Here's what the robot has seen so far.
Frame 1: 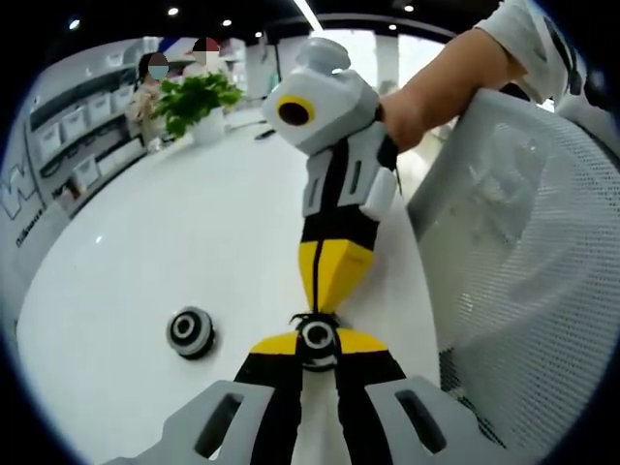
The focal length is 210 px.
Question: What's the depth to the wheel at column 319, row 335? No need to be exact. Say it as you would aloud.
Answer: thirteen centimetres

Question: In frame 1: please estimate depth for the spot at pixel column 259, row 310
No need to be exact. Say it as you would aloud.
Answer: sixteen centimetres

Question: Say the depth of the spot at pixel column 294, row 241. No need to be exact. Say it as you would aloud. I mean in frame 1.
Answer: twenty-one centimetres

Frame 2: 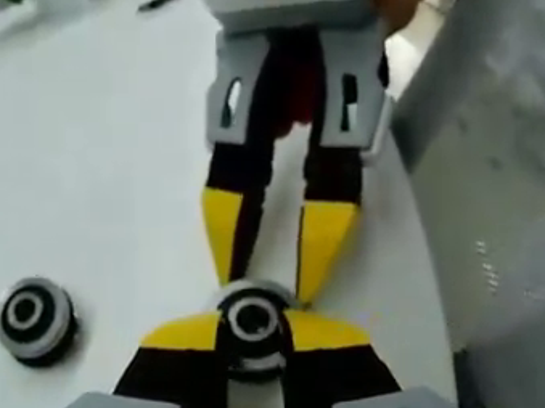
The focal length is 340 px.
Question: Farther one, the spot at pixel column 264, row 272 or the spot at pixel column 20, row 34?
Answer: the spot at pixel column 20, row 34

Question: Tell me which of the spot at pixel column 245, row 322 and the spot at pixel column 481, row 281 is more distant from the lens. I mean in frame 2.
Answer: the spot at pixel column 481, row 281

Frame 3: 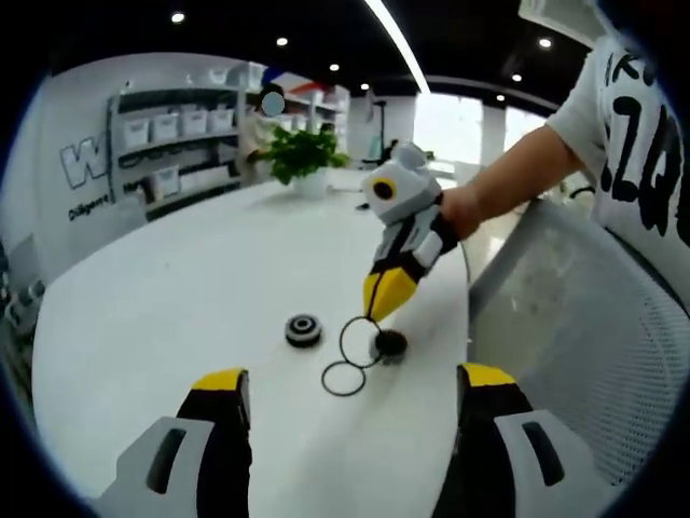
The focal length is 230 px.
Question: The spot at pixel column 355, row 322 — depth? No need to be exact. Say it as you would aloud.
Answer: twenty-nine centimetres

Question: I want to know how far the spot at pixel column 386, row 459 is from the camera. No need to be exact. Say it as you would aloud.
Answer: fourteen centimetres

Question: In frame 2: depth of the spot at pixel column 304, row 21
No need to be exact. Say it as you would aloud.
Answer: fourteen centimetres

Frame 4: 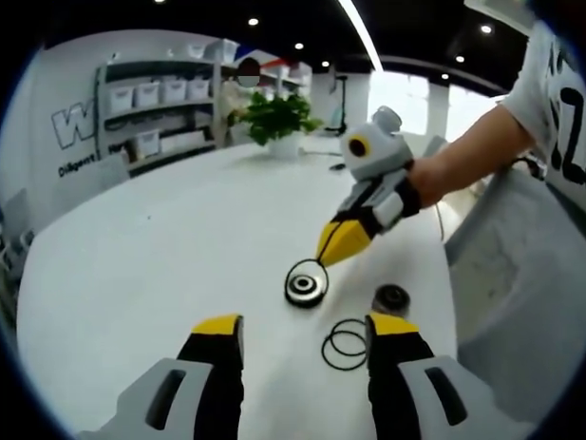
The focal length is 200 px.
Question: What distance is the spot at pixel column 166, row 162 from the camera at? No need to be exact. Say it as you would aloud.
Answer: two hundred ten centimetres

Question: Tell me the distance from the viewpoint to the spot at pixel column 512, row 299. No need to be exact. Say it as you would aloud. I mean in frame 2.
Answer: fifteen centimetres

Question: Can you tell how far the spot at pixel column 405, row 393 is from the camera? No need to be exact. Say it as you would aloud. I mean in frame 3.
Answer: twenty centimetres

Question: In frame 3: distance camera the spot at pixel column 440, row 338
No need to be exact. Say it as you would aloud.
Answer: twenty-six centimetres

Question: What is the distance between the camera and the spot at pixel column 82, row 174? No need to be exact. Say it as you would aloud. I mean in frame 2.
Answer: twenty-one centimetres

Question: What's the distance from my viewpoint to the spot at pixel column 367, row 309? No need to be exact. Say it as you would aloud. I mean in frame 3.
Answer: twenty centimetres

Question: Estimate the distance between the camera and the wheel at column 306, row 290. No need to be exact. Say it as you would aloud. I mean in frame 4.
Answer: twenty centimetres

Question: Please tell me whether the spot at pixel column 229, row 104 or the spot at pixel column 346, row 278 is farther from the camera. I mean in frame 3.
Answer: the spot at pixel column 229, row 104

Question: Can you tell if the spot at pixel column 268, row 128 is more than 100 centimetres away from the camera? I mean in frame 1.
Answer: no

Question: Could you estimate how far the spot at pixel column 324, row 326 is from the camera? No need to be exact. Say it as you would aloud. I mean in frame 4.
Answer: eighteen centimetres

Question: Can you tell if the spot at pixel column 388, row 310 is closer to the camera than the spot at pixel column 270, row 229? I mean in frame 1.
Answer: yes

